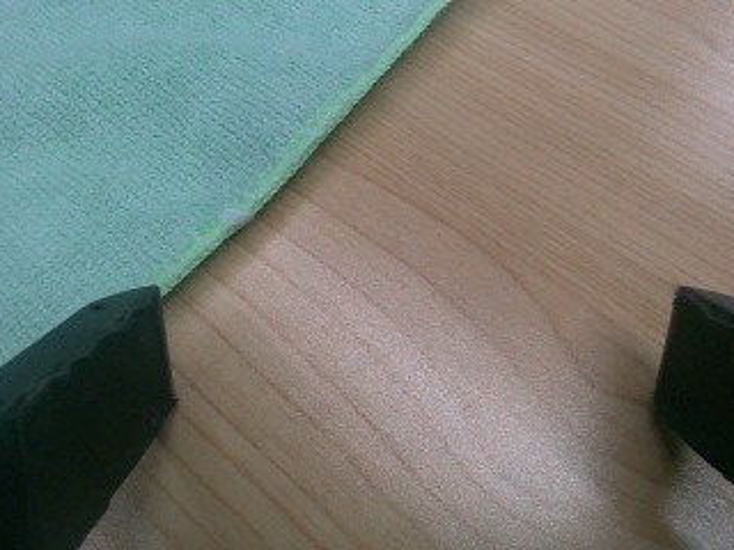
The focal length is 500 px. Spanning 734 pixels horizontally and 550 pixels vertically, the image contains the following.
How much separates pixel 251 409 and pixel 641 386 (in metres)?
0.08

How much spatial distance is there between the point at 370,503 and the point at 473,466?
0.02 meters

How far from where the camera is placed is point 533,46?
0.457 ft

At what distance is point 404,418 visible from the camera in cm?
9.4

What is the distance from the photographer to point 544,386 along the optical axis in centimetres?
9.7

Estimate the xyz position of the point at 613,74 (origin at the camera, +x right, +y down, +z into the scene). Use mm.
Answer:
(67, -54, 134)

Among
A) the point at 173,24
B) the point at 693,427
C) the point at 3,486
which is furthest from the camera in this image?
the point at 173,24

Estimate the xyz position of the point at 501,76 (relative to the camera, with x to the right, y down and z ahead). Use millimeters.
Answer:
(36, -53, 134)

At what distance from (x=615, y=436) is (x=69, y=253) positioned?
0.11m

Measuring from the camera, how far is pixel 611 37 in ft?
0.46

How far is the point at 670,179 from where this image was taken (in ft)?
0.39

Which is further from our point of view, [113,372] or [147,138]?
[147,138]

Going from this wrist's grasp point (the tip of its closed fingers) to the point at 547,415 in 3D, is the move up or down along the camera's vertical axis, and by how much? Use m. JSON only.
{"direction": "down", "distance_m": 0.020}

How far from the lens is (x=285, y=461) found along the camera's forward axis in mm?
91

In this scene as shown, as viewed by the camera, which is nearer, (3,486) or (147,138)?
(3,486)

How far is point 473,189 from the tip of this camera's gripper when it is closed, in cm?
3.1

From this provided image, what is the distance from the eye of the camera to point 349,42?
0.14 metres

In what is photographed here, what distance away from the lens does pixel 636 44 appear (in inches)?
5.49

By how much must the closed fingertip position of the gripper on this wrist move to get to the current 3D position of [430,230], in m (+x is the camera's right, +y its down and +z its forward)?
(0.005, -0.016, 0.000)

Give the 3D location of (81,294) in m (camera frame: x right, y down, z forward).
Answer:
(-0.052, 0.004, 0.090)

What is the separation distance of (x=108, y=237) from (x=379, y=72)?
0.255 feet

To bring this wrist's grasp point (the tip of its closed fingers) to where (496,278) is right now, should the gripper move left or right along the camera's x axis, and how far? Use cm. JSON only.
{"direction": "right", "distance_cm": 1.9}

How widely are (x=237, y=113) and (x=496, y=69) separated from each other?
0.07 metres

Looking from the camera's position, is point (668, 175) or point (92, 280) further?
point (668, 175)

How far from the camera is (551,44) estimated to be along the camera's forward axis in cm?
13.9

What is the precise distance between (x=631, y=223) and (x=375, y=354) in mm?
66

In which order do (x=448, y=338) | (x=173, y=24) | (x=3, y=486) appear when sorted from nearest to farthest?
(x=3, y=486) < (x=448, y=338) < (x=173, y=24)
